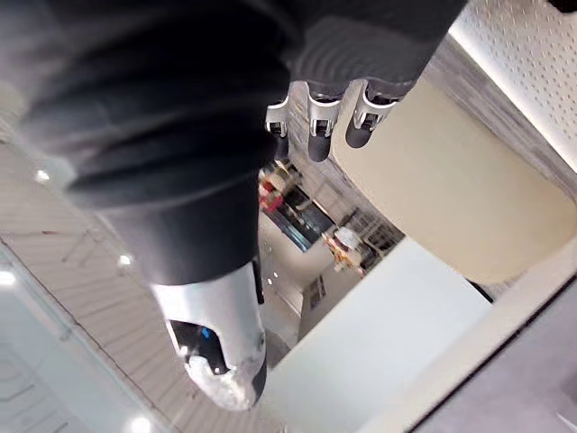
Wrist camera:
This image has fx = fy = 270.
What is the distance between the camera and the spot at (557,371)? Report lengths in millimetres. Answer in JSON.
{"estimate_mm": 463}

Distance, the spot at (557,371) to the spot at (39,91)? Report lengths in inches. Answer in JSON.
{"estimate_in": 29}

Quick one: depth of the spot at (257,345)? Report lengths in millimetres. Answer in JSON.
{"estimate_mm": 79}

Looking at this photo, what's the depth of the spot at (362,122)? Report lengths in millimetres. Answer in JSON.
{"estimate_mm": 169}

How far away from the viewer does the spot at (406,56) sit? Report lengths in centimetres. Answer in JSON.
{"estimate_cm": 9}

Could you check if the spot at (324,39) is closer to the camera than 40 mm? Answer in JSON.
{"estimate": false}

